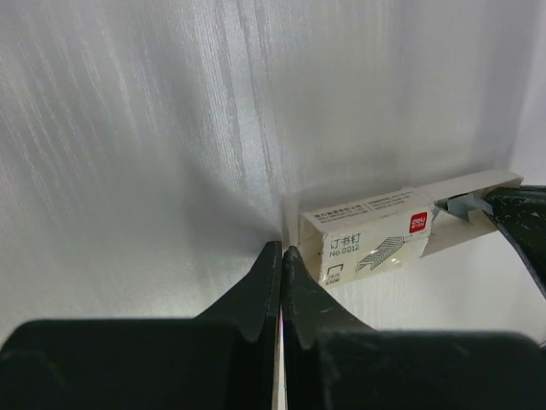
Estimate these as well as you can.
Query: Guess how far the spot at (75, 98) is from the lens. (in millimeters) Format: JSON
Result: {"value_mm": 100}
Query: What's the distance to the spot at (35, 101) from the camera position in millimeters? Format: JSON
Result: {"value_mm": 97}
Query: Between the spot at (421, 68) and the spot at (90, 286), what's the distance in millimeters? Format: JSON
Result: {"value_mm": 143}
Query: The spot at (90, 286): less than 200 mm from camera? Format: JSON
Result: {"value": true}
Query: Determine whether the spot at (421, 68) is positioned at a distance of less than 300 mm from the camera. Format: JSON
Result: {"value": true}
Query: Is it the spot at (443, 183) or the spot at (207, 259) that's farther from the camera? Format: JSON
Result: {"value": "spot at (443, 183)"}
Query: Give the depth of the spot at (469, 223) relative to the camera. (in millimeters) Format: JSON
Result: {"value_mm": 180}
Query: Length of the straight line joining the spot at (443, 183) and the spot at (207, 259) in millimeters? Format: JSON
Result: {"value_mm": 111}
